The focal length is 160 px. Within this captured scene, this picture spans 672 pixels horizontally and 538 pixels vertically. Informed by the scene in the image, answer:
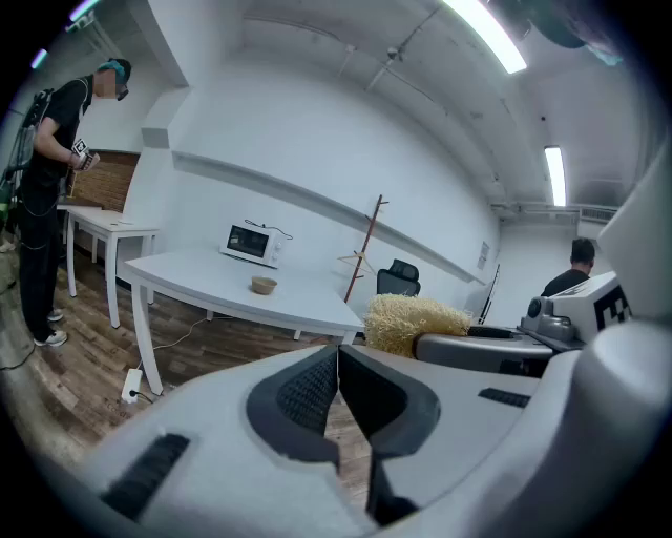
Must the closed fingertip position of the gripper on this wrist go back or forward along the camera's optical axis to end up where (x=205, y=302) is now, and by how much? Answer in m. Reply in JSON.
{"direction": "forward", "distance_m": 0.324}

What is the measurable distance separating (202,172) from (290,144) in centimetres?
90.2

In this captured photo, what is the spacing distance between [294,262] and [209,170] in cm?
126.7

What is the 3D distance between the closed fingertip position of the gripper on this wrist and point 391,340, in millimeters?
33

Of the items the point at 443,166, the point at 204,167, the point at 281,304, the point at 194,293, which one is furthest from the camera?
the point at 443,166

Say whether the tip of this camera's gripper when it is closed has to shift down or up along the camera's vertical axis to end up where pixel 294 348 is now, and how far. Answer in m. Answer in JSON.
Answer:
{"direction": "down", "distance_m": 0.721}

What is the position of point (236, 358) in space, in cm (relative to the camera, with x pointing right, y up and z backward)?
(-77.4, -69.8, -101.6)

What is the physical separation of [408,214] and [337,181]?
947 mm

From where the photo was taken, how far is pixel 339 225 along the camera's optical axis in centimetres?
166.7

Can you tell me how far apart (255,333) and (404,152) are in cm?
265.7

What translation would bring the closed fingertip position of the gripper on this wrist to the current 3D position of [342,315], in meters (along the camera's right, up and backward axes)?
(0.020, -0.153, -0.570)

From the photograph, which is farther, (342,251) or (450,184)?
(450,184)

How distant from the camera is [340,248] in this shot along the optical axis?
5.670 ft

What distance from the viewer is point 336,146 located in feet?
4.490

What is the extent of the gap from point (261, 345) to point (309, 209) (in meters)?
1.383

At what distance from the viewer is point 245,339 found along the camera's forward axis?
49.51 inches

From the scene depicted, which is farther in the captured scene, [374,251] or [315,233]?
[374,251]

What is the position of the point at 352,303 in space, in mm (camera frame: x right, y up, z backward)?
(191, -415, -1892)

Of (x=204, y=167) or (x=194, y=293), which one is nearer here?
(x=194, y=293)

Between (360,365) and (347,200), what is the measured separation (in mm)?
1600

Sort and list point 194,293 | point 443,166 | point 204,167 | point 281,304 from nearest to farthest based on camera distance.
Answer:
point 194,293, point 281,304, point 204,167, point 443,166

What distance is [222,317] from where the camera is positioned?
54.71 inches

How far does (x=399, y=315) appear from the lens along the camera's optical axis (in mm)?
111

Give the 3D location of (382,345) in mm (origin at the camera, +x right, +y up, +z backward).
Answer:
(35, -58, -111)

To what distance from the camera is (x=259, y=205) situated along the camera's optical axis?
1375mm

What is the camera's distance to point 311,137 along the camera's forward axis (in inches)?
50.16

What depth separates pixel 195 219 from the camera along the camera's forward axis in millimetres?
1179
